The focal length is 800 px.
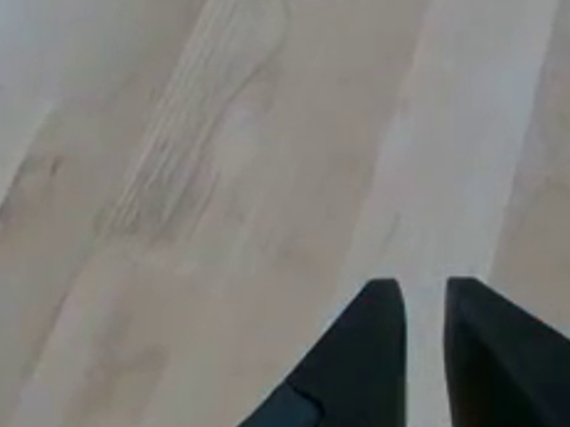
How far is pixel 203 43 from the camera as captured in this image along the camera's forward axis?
0.316m

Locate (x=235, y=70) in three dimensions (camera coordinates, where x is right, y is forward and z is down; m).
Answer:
(-0.018, 0.305, -0.055)

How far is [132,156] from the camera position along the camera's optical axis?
302 mm

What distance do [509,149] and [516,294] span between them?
4.9 cm

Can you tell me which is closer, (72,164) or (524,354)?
(524,354)

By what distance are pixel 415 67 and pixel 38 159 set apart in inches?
5.87

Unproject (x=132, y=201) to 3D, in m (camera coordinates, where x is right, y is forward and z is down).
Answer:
(-0.055, 0.293, -0.005)

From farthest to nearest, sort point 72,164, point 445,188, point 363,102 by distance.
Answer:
point 72,164 → point 363,102 → point 445,188

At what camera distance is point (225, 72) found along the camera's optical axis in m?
0.306

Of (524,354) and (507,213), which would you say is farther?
(507,213)

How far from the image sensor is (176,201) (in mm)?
287

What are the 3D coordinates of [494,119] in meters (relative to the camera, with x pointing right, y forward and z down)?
(0.070, 0.262, -0.031)

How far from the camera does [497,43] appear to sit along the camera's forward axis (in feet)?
0.900

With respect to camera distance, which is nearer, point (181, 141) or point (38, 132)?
point (181, 141)

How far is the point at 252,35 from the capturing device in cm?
31.0

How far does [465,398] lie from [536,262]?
154mm

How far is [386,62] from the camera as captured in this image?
285 mm

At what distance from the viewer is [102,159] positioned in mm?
306

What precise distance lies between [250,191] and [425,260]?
0.068 m

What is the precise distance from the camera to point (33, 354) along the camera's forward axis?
0.279m

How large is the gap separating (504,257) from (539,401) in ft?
0.580

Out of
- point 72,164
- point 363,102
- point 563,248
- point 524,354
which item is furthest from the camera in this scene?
point 72,164
